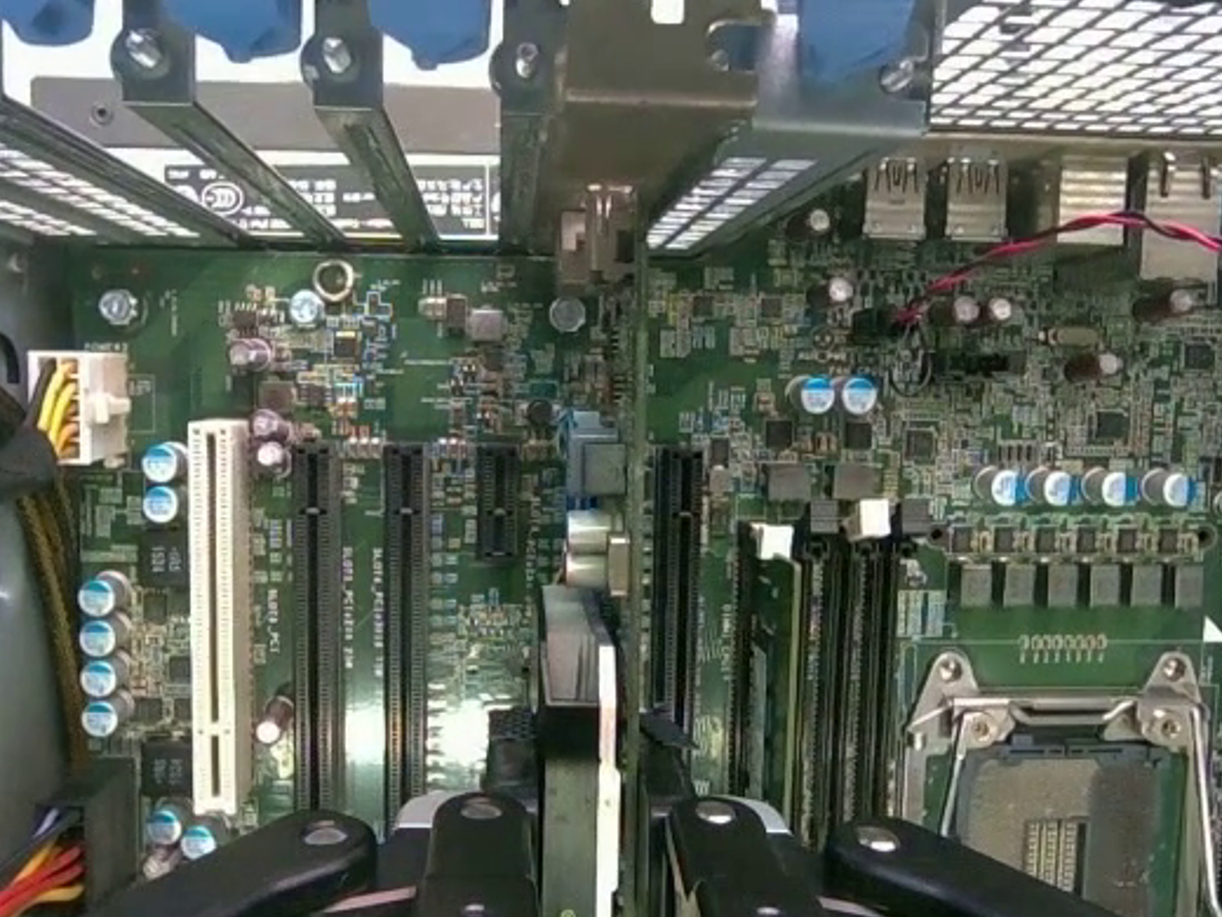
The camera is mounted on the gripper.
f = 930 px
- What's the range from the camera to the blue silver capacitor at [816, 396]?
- 8.2 in
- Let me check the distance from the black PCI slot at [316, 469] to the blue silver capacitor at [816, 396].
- 4.5 in
